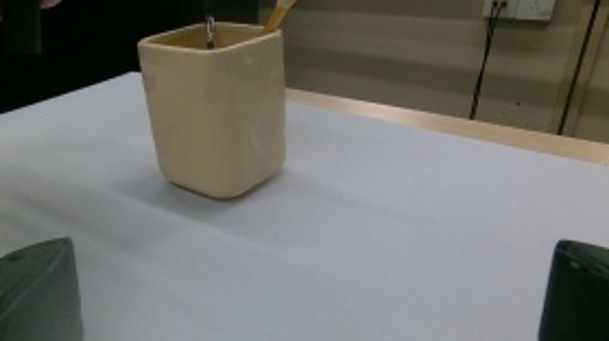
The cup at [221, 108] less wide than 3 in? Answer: no
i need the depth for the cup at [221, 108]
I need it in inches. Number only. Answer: 12.2
